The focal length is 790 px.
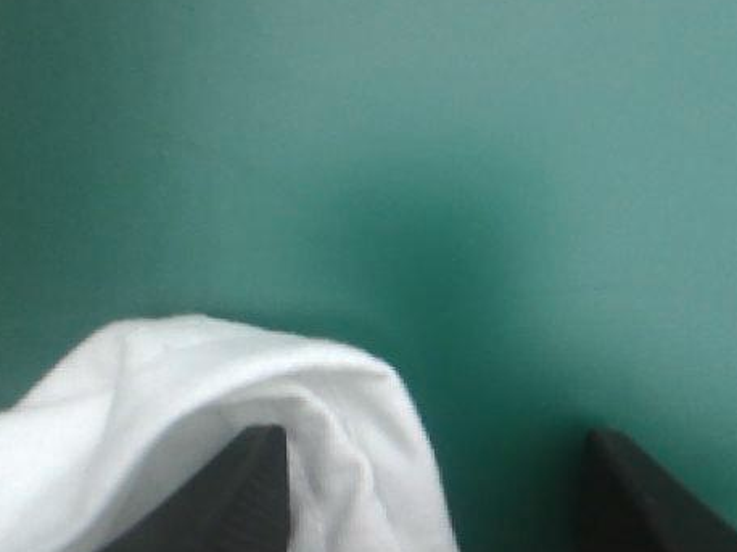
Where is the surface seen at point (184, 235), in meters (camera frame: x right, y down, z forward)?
(-0.029, -0.006, 0.126)

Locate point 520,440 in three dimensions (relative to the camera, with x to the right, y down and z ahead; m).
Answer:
(0.024, 0.026, 0.123)

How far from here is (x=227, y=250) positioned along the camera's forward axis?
4.96 inches

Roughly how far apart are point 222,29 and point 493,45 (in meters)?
0.042

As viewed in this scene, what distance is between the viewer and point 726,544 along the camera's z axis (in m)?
0.084

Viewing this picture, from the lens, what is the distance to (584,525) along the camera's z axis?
0.377ft

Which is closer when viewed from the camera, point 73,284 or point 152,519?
point 152,519

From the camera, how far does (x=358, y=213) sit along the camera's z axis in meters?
0.124

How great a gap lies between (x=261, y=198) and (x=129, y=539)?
5.6cm

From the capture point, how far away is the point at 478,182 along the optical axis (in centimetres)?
12.2

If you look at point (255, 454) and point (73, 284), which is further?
point (73, 284)

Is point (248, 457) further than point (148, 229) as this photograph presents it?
No

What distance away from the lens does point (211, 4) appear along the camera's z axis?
12.4cm

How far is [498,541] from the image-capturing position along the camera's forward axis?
12.4cm

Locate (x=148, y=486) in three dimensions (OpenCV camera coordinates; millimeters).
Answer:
(-33, 32, 122)

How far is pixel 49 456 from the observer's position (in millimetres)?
122

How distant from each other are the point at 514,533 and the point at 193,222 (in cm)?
7.0

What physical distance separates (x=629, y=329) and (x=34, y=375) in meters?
0.093

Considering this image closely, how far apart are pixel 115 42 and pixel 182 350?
4.9cm

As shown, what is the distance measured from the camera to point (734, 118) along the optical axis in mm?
118

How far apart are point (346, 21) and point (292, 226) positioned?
0.107 ft
